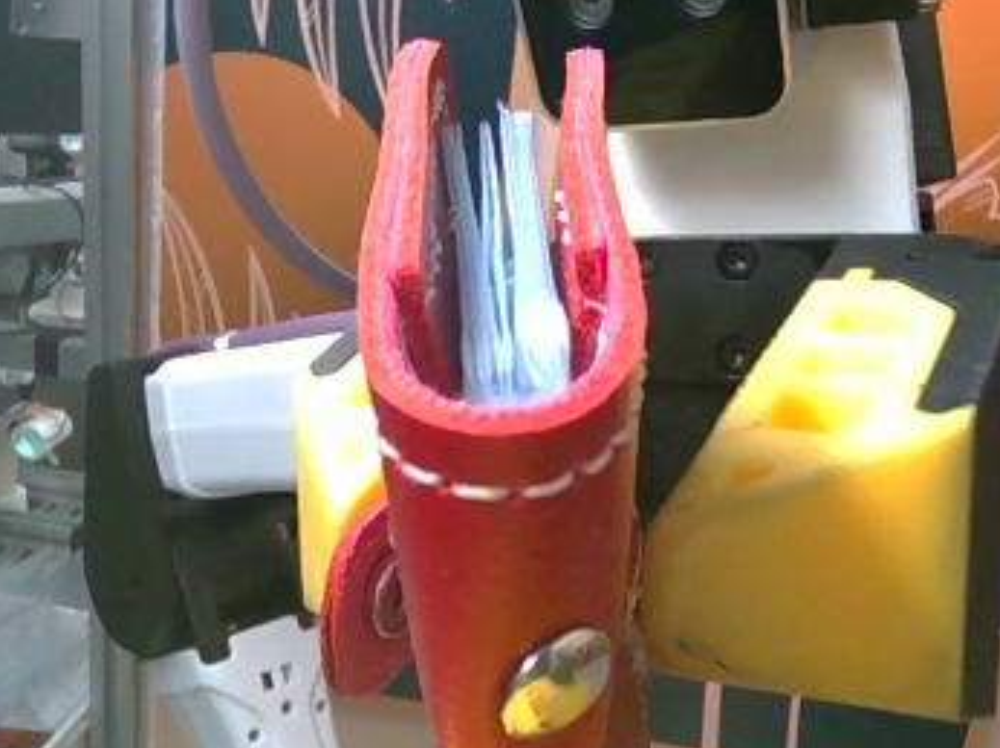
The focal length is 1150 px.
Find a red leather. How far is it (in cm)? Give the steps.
Position in the image: (510, 501)
Edge pixels: (391, 528), (631, 528)
Span in the image = 631 − 391 = 240 px
Real span ≈ 1.3 cm
Depth = focal length × real span / span in the image = 1150 × 1.3 / 240 = 6.2 cm
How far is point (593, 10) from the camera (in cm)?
18.1
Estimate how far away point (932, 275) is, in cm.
14.8
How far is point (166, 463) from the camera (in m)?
0.45
